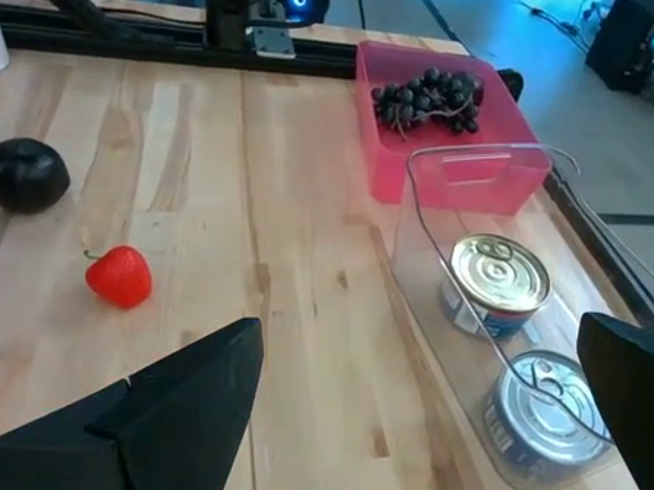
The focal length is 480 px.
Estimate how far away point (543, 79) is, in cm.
314.1
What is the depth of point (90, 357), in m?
0.313
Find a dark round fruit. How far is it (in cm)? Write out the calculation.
Position in the image: (27, 173)
Endpoints: (25, 138), (25, 213)
Span in the image = 213 − 138 = 75 px
Physical span ≈ 5.9 cm
Depth = focal length × physical span / span in the image = 480 × 5.9 / 75 = 37.8 cm
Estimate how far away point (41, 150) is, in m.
0.375
